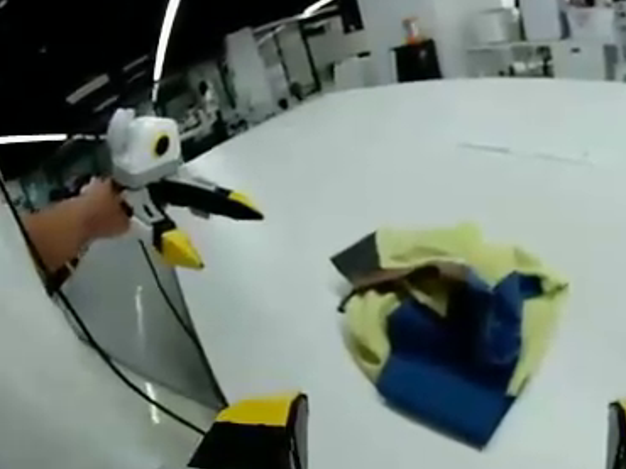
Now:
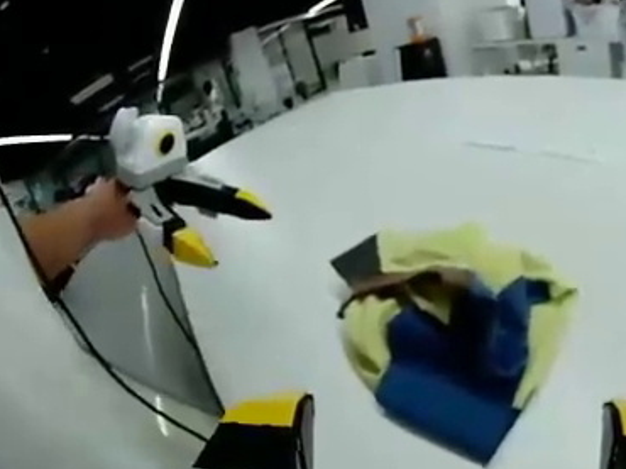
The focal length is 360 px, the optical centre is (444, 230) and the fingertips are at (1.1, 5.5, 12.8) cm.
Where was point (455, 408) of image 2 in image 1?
[453, 397]
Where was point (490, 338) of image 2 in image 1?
[485, 330]
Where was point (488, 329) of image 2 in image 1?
[482, 321]
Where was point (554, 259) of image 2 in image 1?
[545, 256]
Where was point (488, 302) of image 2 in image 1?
[484, 295]
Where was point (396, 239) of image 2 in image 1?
[395, 237]
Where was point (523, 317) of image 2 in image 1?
[517, 310]
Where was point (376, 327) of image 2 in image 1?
[376, 320]
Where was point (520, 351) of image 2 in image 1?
[513, 341]
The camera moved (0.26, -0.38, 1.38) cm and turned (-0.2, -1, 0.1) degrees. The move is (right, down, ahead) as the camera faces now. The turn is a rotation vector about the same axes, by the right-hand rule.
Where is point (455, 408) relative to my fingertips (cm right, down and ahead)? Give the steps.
Match in image 1: (453, 397)
Lens distortion: too large to triangulate
Estimated depth ≈ 22.9 cm
Right of the camera ≈ 0.8 cm
Down from the camera ≈ 12.4 cm
From the fingertips = (right, down, depth) − fingertips = (0.8, 12.4, 22.9) − (1.1, 5.5, 12.8) = (-0.3, 6.9, 10.1) cm
If I closed now, would that point be between the fingertips? no
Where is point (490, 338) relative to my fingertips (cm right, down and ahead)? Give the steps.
Match in image 1: (485, 330)
Lens distortion: too large to triangulate
Estimated depth ≈ 22.8 cm
Right of the camera ≈ 3.0 cm
Down from the camera ≈ 7.1 cm
From the fingertips = (right, down, depth) − fingertips = (3.0, 7.1, 22.8) − (1.1, 5.5, 12.8) = (1.9, 1.6, 10.0) cm
If I closed now, would that point be between the fingertips? no
